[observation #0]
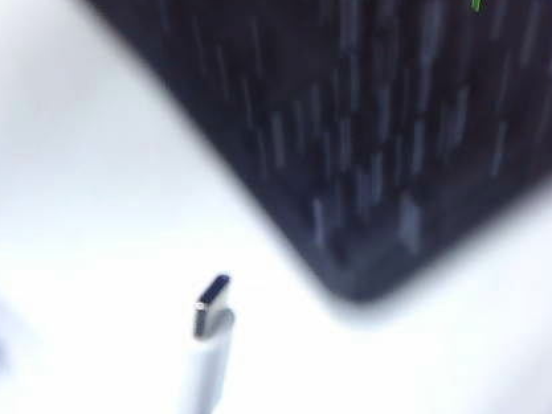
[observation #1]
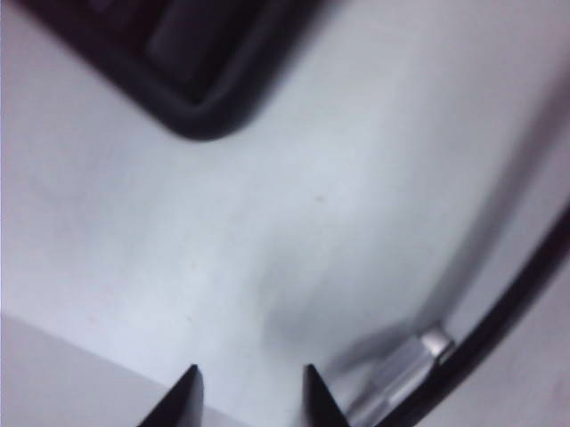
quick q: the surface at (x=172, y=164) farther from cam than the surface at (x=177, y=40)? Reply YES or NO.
YES
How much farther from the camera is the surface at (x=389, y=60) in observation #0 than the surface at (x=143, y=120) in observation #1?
0.11 m
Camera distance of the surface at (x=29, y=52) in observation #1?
roughly 0.12 m
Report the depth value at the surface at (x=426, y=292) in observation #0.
roughly 0.23 m
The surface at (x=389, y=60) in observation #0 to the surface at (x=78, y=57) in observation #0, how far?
roughly 0.15 m
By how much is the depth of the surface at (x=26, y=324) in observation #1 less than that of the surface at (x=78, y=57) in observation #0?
0.15 m
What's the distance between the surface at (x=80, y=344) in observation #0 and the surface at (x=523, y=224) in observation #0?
roughly 0.18 m
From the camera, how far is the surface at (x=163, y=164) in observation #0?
roughly 0.26 m
